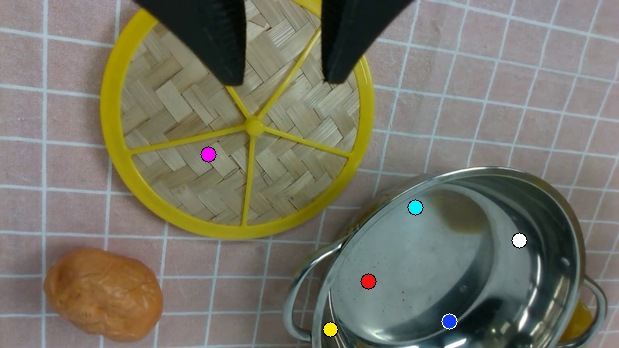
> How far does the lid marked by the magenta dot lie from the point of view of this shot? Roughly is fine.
around 14 in
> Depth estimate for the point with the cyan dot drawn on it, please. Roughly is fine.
around 18 in
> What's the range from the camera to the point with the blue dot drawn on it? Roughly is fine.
around 20 in
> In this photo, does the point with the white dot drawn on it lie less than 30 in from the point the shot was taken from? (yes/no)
yes
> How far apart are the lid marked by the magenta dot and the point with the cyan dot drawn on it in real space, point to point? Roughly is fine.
around 9 in
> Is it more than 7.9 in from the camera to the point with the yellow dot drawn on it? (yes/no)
yes
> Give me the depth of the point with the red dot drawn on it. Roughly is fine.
around 18 in
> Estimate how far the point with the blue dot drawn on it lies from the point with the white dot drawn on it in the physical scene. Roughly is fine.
around 5 in
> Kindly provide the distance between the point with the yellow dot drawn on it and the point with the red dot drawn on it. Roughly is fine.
around 3 in
